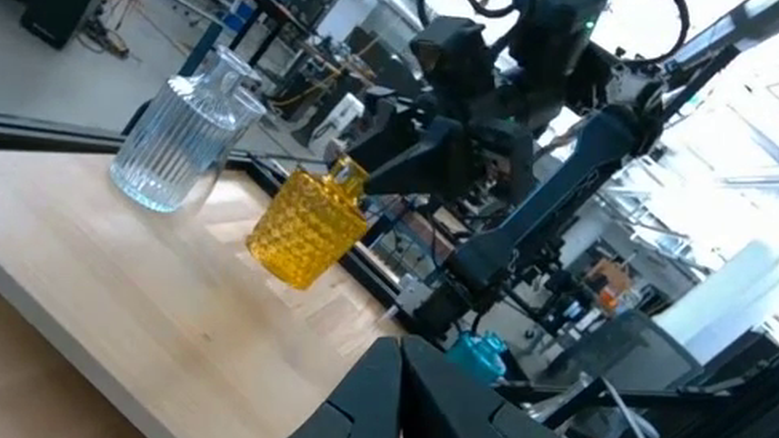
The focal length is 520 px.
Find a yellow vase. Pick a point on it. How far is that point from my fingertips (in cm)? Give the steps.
Where the fingertips would meet: pixel (404, 361), depth ~ 11.0 cm
Yellow vase: pixel (312, 224), depth ~ 39.0 cm
Forward = object depth - fingertip depth = 39.0 - 11.0 = 28.0 cm
Right of the fingertips ~ -4.3 cm
Down from the fingertips ~ -5.4 cm
Total distance = sqrt(forward**2 + right**2 + down**2) = sqrt(28.0**2 + (-4.3)**2 + (-5.4)**2) = 28.8 cm
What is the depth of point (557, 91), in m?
0.44
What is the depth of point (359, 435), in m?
0.06
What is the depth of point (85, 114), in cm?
271.5
